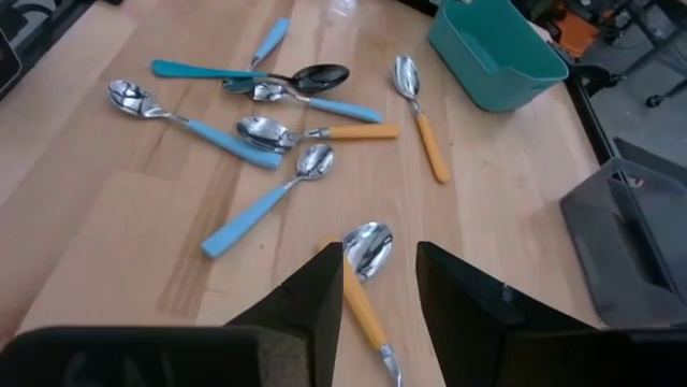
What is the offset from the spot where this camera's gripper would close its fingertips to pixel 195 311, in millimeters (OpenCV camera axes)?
(-115, 62, 130)

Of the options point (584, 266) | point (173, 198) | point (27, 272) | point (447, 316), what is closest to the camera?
point (447, 316)

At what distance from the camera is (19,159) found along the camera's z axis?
24.5 centimetres

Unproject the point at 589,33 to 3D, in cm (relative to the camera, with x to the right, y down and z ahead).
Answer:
(187.8, -124.1, 265.2)

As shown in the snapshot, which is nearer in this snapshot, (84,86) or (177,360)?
(177,360)

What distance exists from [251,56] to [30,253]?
0.273m

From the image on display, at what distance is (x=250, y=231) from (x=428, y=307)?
21.5cm

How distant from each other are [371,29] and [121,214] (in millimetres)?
421

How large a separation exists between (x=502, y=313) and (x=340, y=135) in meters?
0.319

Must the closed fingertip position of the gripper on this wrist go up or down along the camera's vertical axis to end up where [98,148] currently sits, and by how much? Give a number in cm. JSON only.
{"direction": "up", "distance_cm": 5.5}

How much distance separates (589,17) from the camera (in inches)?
104.62

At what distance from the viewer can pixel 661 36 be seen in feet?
9.823

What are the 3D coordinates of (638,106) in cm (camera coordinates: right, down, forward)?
(264.3, -79.7, 311.5)

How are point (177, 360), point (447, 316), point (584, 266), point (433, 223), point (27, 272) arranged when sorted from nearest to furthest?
point (177, 360) < point (447, 316) < point (27, 272) < point (433, 223) < point (584, 266)

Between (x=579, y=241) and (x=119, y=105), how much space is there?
516mm

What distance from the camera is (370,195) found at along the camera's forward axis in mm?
351

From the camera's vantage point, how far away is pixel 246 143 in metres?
0.316

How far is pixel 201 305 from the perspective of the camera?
0.242 metres

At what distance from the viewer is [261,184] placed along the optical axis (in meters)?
0.309

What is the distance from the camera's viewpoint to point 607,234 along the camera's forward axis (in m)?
0.397

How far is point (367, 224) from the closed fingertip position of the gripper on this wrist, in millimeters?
201

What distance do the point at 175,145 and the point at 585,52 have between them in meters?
3.765

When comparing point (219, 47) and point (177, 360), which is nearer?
point (177, 360)

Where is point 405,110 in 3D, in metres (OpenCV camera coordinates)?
(0.075, -0.108, 0.444)

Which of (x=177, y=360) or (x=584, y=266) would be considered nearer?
(x=177, y=360)

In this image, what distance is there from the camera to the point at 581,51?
8.915ft

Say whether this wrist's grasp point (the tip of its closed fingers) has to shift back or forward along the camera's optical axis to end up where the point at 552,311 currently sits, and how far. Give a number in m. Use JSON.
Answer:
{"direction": "back", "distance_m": 0.045}
